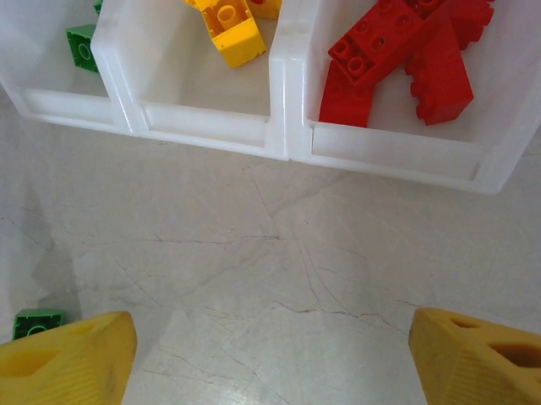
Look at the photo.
Of the two, the spot at pixel <176, 158> and the spot at pixel <344, 285>, which one is farther back?
=> the spot at pixel <176, 158>
Of the two, the spot at pixel <516, 273> and the spot at pixel <183, 255>, which one is farther back?
=> the spot at pixel <183, 255>
Of the two, the containers at <287, 126> and the spot at pixel <368, 180>, which one is farther back?
=> the spot at pixel <368, 180>
Of the two, the spot at pixel <61, 148> and the spot at pixel <161, 341>, which one is farther back?
=> the spot at pixel <61, 148>
If you measured straight from the containers at <287, 126> to the spot at pixel <368, 180> with a ruler, what would you get? Give it in centimetres. Round it. Don't use digits.
=> seven centimetres
How far is it from the spot at pixel <176, 158> over to the spot at pixel <161, 341>? Give it in centimetres. Round it. Don't use digits.
=> fourteen centimetres
